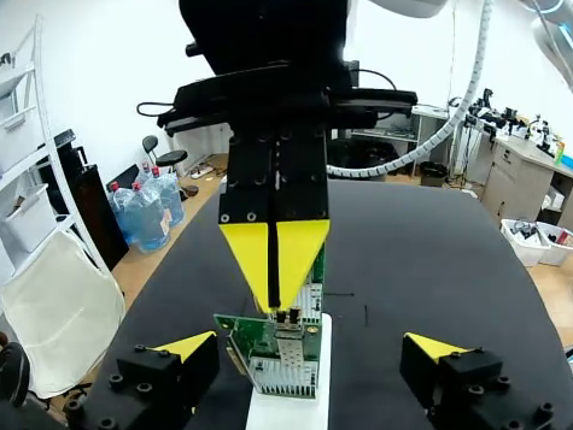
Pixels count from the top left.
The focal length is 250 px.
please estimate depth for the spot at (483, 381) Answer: ~4.7 cm
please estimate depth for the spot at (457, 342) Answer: ~23.7 cm
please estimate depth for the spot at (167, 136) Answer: ~252.8 cm
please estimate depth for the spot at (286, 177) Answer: ~11.1 cm
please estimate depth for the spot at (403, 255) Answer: ~38.6 cm
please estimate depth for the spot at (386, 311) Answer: ~29.8 cm
